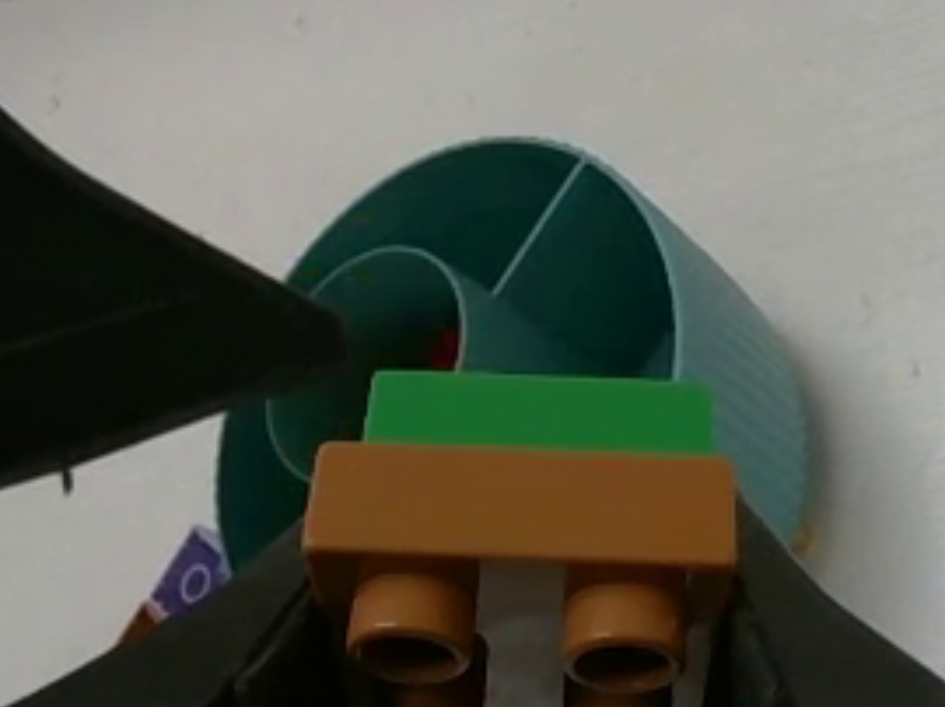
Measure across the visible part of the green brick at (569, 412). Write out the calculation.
Physical size ≈ 3.1 cm
Edges: (369, 406), (709, 417)
Size in pixels = √((709 − 369)² + (417 − 406)²) = 340 px
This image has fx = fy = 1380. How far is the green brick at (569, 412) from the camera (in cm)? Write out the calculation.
Distance from the camera = focal length × physical size ÷ size in pixels = 1380 × 3.1 ÷ 340 = 12.6 cm
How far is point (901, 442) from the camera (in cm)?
37.9
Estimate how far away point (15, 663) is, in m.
0.551
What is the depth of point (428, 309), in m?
0.362
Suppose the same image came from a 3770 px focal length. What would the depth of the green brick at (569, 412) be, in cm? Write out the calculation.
Distance from the camera = focal length × physical size ÷ size in pixels = 3770 × 3.1 ÷ 340 = 34.4 cm
